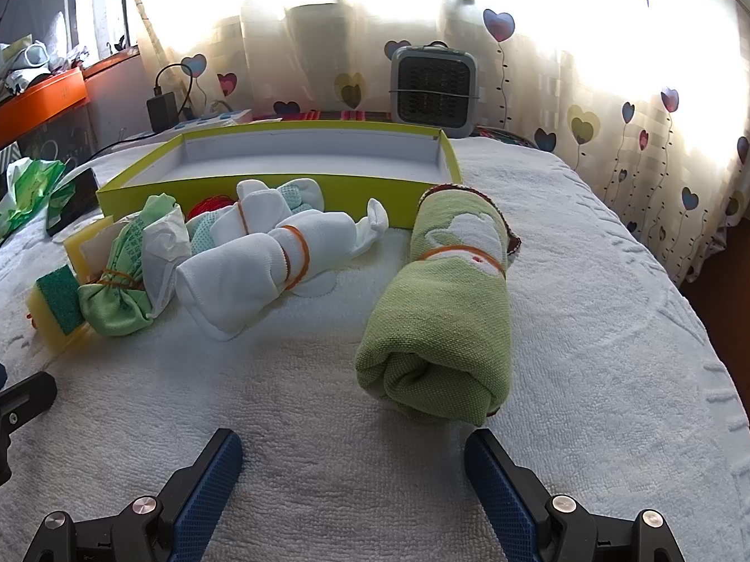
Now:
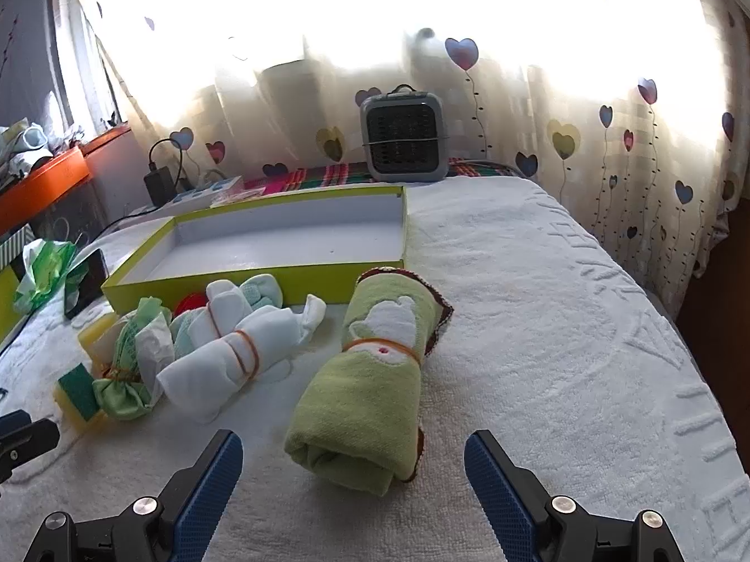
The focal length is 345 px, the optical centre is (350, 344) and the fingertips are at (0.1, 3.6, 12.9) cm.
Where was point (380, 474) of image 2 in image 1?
[480, 398]
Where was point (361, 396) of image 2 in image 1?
[465, 302]
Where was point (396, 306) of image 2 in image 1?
[480, 220]
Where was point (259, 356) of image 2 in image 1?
[310, 258]
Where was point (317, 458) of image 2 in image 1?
[401, 376]
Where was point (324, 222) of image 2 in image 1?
[352, 152]
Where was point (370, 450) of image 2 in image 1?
[482, 364]
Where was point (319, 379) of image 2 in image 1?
[405, 281]
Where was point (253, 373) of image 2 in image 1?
[297, 279]
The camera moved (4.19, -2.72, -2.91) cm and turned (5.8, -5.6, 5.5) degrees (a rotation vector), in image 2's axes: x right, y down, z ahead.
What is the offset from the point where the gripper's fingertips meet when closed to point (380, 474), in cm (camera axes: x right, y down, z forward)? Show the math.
Match in image 1: (480, 398)
Lens distortion: small
With the camera's turn undone = (480, 398) rotated by (-5.8, 5.6, -5.5) degrees = (530, 422)
Disparity in x = 530 - 380 = 150 px
Pixels from centre = 530 - 350 = 180 px
Depth = (focal length × move right - pixels from centre × move ahead) / disparity = (345 × 4.19 - 180 × (-2.91)) / 150 = (1445.55 - (-523.8)) / 150 = 1969.35 / 150 = 13.1 cm
Right of the camera ≈ 1.2 cm
Down from the camera ≈ 5.2 cm
Offset = (right, down, depth) - fingertips = (1.2, 5.2, 13.1) - (0.1, 3.6, 12.9) = (1.1, 1.6, 0.2) cm
Is that point where the fingertips would close? maybe
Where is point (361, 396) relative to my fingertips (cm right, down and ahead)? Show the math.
Match in image 1: (465, 302)
Lens distortion: small
With the camera's turn undone = (465, 302) rotated by (-5.8, 5.6, -5.5) degrees = (500, 323)
Disparity in x = 500 - 361 = 139 px
Pixels from centre = 500 - 350 = 150 px
Depth = (focal length × move right - pixels from centre × move ahead) / disparity = (345 × 4.19 - 150 × (-2.91)) / 139 = (1445.55 - (-436.5)) / 139 = 1882.05 / 139 = 13.5 cm
Right of the camera = (x - centre x) × depth / focal length = (361 - 350) × 13.5 / 345 = 0.4 cm
Down from the camera = (y - centre y) × depth / focal length = (396 - 344) × 13.5 / 345 = 2.0 cm
Offset = (right, down, depth) - fingertips = (0.4, 2.0, 13.5) - (0.1, 3.6, 12.9) = (0.3, -1.6, 0.6) cm
Is that point where the fingertips would close? maybe
